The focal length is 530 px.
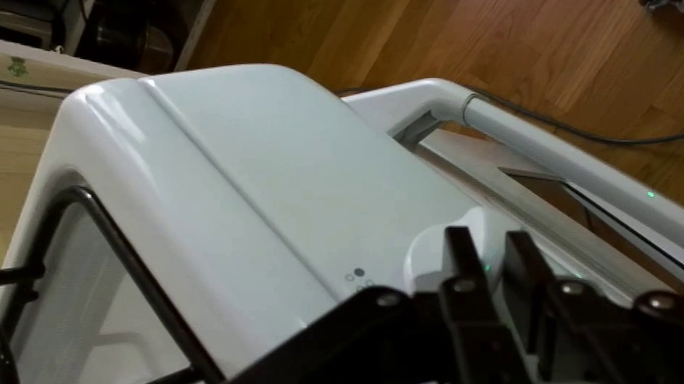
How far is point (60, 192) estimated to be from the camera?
242mm

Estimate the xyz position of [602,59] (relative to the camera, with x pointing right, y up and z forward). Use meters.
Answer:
(0.489, 0.249, 0.974)

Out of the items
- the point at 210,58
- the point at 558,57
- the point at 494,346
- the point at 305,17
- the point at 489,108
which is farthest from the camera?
the point at 210,58

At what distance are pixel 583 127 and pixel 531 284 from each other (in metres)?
0.963

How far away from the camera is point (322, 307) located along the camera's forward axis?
18.0cm

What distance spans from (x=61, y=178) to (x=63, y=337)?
9.1cm

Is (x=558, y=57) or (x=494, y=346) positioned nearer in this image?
(x=494, y=346)

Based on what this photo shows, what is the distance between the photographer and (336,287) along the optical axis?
0.186 meters

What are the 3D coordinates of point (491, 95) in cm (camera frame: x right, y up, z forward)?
(31.5, 20.3, 110.9)

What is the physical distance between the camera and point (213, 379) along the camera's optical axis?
0.583 feet

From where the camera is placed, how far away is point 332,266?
19.3cm

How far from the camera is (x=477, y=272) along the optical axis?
0.136m

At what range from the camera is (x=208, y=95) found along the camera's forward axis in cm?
26.0

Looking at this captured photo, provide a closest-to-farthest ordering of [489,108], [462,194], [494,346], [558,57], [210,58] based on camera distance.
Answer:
[494,346], [462,194], [489,108], [558,57], [210,58]

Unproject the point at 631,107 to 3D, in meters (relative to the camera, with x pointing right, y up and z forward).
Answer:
(0.526, 0.155, 0.940)

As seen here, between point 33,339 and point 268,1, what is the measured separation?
1.423m

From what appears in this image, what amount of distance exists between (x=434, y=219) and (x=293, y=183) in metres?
0.061

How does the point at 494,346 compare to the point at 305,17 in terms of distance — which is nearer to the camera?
the point at 494,346

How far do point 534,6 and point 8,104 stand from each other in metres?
1.209

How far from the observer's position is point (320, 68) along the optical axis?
142.6cm

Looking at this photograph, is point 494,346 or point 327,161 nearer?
point 494,346

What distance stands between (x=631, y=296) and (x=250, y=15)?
1514 mm

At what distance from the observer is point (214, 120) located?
24.5cm
